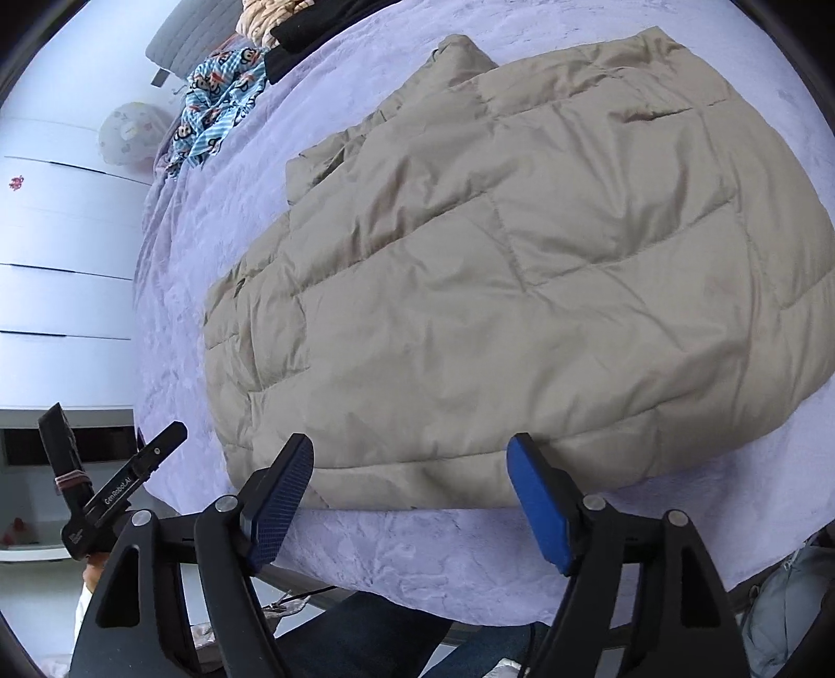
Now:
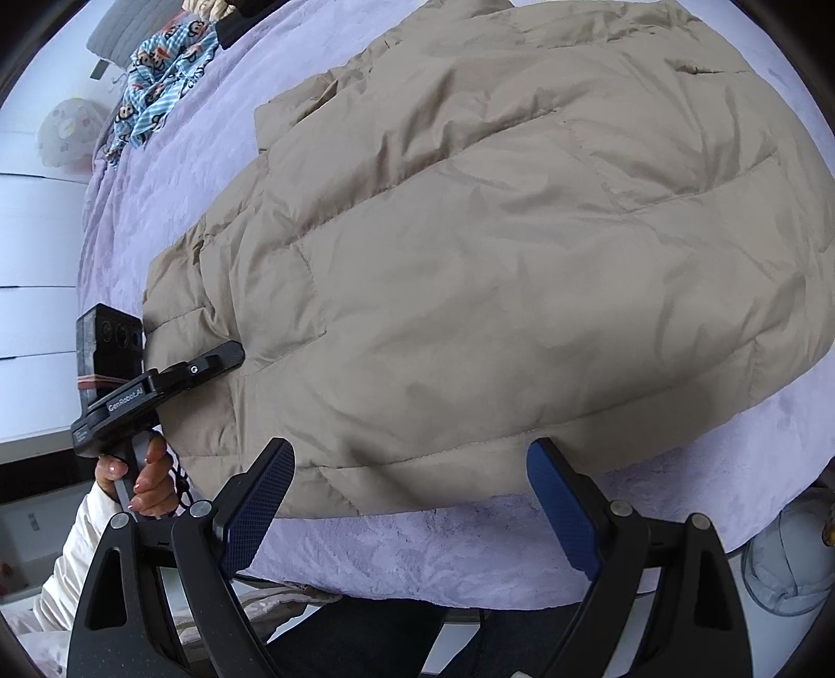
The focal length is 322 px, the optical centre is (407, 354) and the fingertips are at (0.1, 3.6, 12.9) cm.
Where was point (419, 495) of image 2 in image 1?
[358, 496]
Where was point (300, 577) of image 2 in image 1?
[287, 558]
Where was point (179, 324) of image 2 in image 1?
[225, 345]
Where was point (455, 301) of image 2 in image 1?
[385, 358]
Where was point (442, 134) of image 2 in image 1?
[396, 218]
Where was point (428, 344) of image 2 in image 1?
[361, 386]
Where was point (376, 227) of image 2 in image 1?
[347, 293]
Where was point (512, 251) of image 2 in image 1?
[424, 323]
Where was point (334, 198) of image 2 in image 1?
[322, 266]
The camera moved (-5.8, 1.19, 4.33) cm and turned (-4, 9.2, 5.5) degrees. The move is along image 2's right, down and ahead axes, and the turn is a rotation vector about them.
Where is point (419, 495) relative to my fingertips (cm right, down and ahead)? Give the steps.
Match in image 1: (358, 496)
Lens distortion: small
With the camera's turn undone = (358, 496) rotated by (4, -9.2, -5.5) degrees = (319, 481)
Shift in x = 319 - 419 = -100 px
Pixels from centre = 319 - 407 = -88 px
Depth = (focal length * move right - pixels from centre * move ahead) / shift = (322 * (-5.8) - (-88) * 4.33) / (-100) = (-1867.6 - (-381.04)) / (-100) = -1486.56 / (-100) = 14.9 cm
Right of the camera ~ 0.6 cm
Down from the camera ~ 7.0 cm
Offset = (right, down, depth) - fingertips = (0.6, 7.0, 14.9) - (0.1, 3.6, 12.9) = (0.5, 3.4, 2.0) cm
Between the fingers? no
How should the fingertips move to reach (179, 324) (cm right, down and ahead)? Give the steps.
Match in image 1: (225, 345)
Lens distortion: too large to triangulate
Estimated depth ~ 20.8 cm
Right of the camera ~ -18.2 cm
Down from the camera ~ -2.4 cm
Offset = (right, down, depth) - fingertips = (-18.2, -2.4, 20.8) - (0.1, 3.6, 12.9) = (-18.3, -6.0, 7.9) cm
Between the fingers? no
